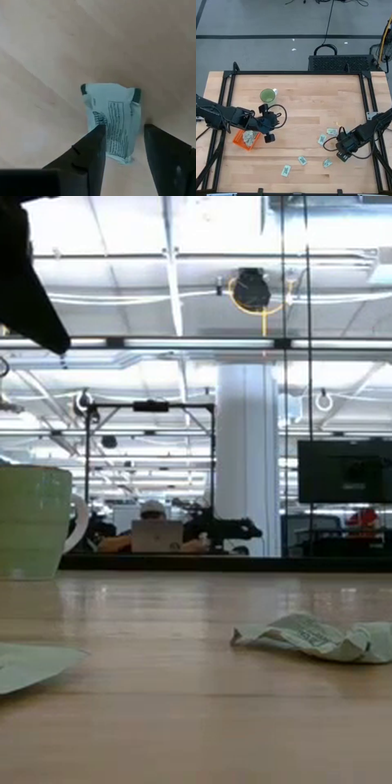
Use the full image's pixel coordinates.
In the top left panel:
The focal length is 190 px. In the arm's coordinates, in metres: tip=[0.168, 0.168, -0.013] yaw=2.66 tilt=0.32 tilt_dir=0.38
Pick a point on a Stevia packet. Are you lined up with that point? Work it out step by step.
Stevia packet: pixel (113, 126)
Spot straight below the gripper: (125, 131)
Error right in the image: about -0.006 m
Error up in the image: about 0.009 m
Image right, in the arm's axes = (cos(yaw), sin(yaw)) = (cos(2.66), sin(2.66)) = (-0.886, 0.463)
Image up, in the arm's axes = (-sin(yaw), cos(yaw)) = (-0.463, -0.886)
Move = error right * image right + error up * image up = -0.006 * (-0.886, 0.463) + 0.009 * (-0.463, -0.886) = (0.001, -0.011) m
Target = tip + move = (0.168, 0.168) + (0.001, -0.011) = (0.169, 0.157) m
Length of the move = sqrt(0.001^2 + (-0.011)^2) = 0.011 m
Lined up (within 0.02 m)? 0.011 < 0.02, so yes
